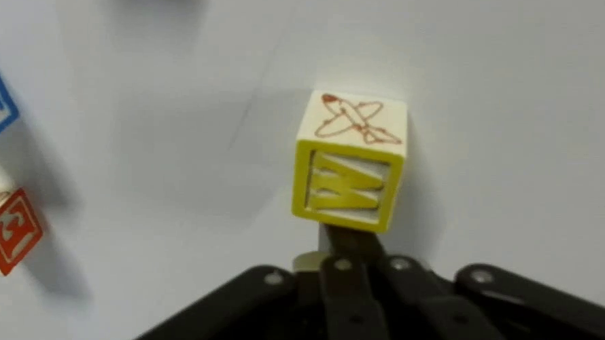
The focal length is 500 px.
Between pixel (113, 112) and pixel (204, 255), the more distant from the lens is pixel (204, 255).
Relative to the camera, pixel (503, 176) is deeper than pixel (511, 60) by 0.9 inches.
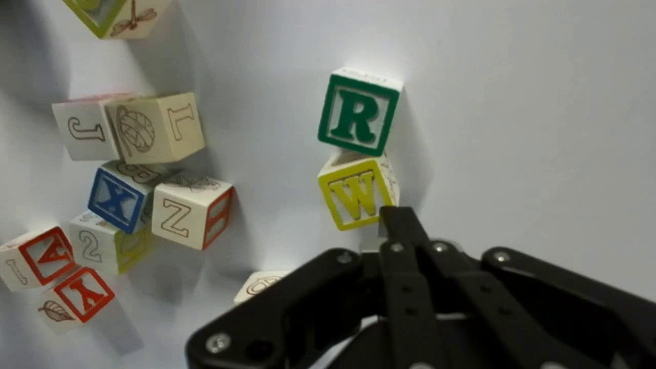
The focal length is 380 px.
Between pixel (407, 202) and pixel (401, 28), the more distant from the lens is pixel (407, 202).
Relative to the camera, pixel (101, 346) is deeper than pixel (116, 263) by 3.4 inches.
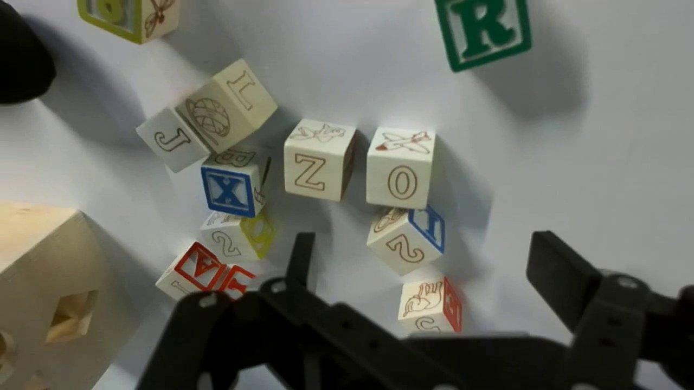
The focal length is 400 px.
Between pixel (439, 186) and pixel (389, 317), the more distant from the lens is pixel (389, 317).
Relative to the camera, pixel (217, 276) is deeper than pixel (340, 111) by 3.3 inches.
